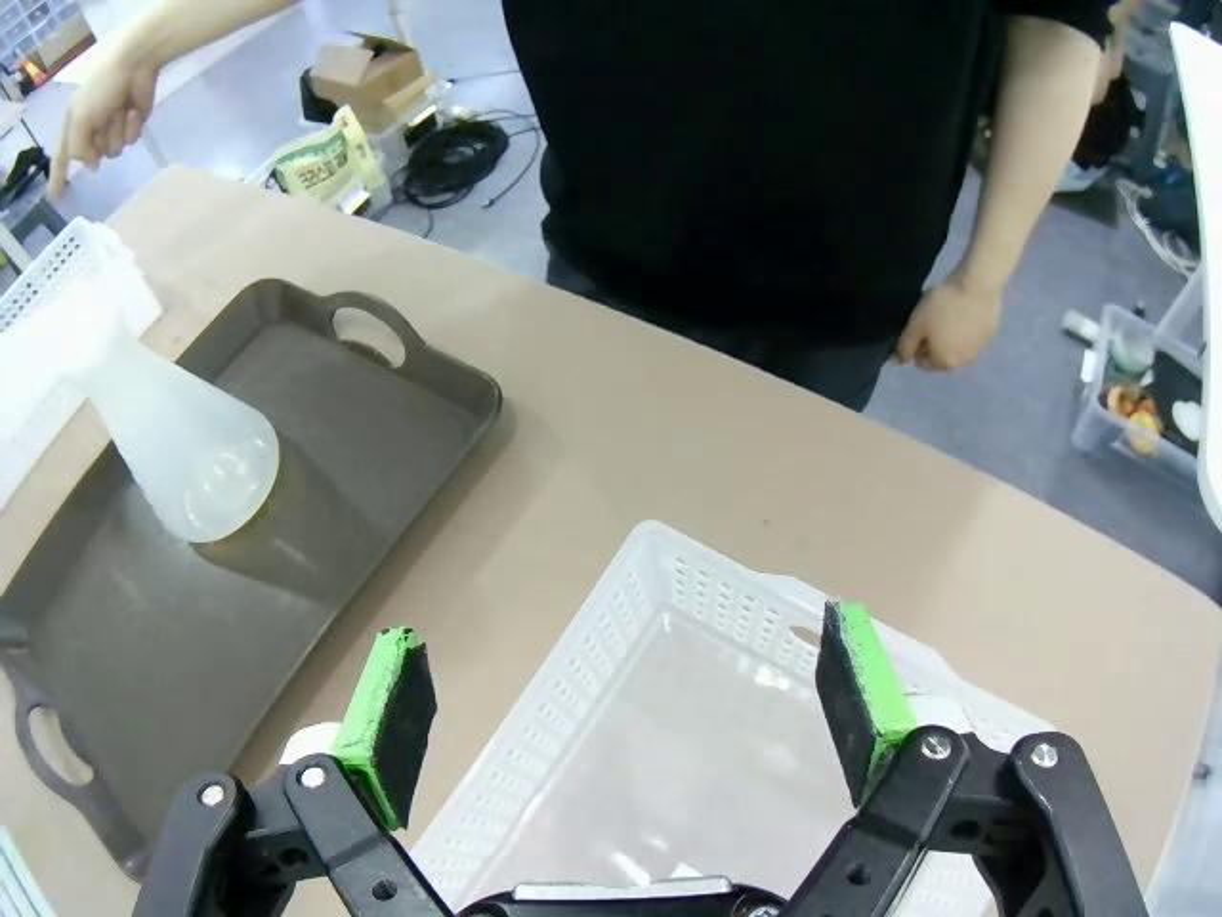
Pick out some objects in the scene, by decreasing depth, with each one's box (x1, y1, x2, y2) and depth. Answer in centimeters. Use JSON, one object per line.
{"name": "black cable coil", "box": [401, 120, 510, 210], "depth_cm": 197.8}
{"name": "cardboard box", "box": [309, 32, 432, 130], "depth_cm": 176.0}
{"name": "clear plastic storage bin", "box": [1071, 306, 1203, 480], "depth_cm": 123.1}
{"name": "white plastic basket", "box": [0, 218, 162, 508], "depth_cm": 46.7}
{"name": "brown serving tray", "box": [0, 281, 502, 875], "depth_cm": 38.0}
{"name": "translucent white plastic bottle", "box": [27, 287, 281, 543], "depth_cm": 37.0}
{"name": "white plastic basket", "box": [412, 522, 1050, 917], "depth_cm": 33.4}

